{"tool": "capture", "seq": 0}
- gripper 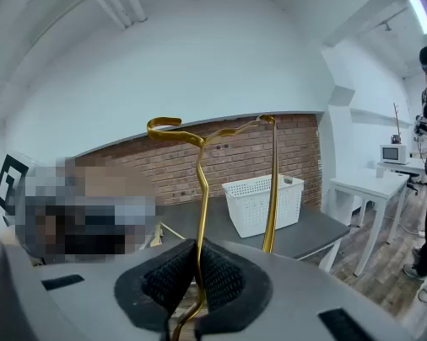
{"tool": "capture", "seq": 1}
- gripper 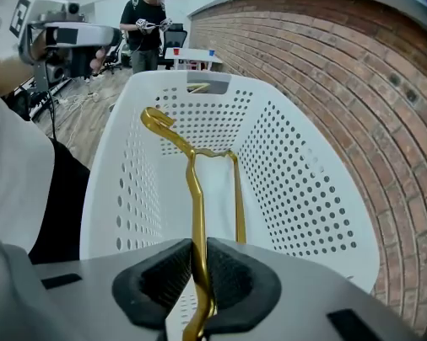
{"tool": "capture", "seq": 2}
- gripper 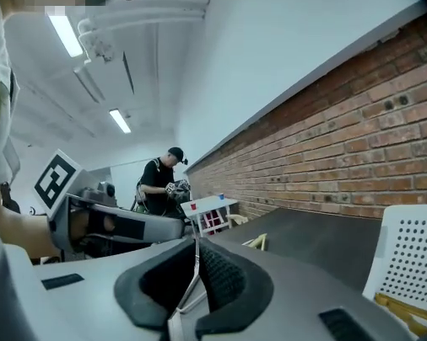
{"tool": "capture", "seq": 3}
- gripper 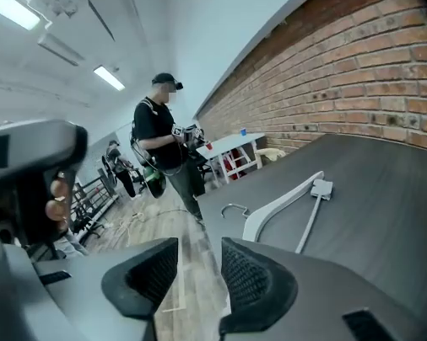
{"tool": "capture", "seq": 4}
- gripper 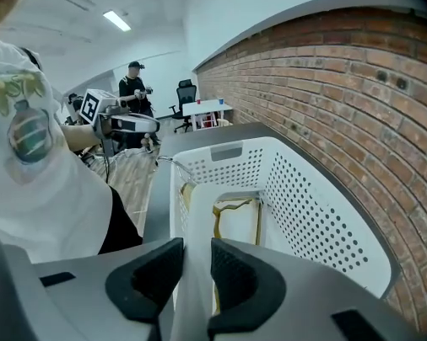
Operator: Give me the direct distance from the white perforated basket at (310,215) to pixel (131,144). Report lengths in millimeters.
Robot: 436mm.
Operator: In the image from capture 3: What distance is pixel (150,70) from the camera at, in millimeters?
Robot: 2780mm.
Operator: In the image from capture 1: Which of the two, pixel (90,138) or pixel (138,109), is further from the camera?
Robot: Pixel (90,138).
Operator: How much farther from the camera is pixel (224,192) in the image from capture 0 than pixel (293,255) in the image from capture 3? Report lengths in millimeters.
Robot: 1099mm.
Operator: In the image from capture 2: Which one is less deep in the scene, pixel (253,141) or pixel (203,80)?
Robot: Pixel (253,141).
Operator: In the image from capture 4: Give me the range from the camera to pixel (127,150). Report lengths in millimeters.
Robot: 2518mm.
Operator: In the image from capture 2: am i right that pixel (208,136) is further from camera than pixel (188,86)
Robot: No.
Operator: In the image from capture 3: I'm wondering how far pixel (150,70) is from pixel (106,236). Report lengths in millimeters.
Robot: 4226mm.
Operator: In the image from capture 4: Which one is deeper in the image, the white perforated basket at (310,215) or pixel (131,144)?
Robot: Pixel (131,144).
